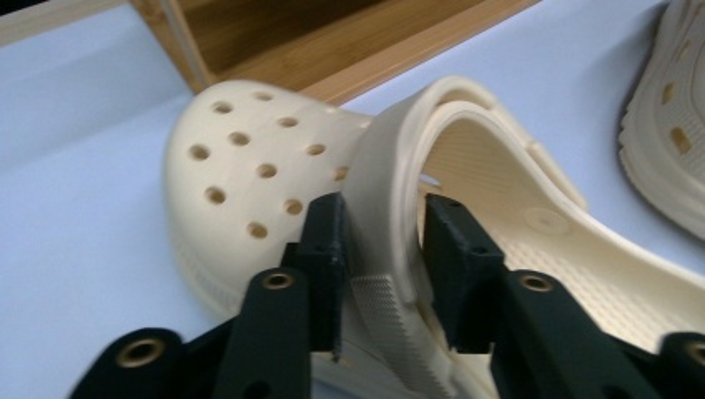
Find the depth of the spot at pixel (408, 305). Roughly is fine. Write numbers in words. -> Nine centimetres
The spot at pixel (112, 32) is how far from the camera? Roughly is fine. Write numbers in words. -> Thirty centimetres
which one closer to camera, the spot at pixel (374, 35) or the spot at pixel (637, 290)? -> The spot at pixel (637, 290)
